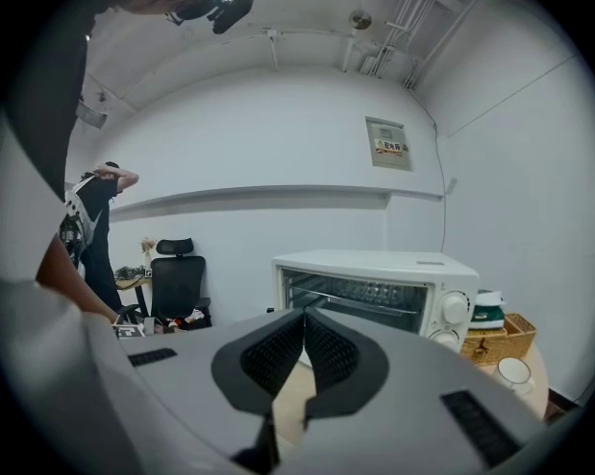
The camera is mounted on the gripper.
Operator: What depth would a depth sensor at the camera report for the oven at pixel (377, 279) (cm)? Just the number.
Robot: 21.8
Operator: From where the camera stands, is the surface at (201, 207) or the surface at (323, 170) closer?
Robot: surface at (323, 170)
Operator: camera to the surface at (189, 195) distance pls
Use cm. Just the number.
Robot: 117.6
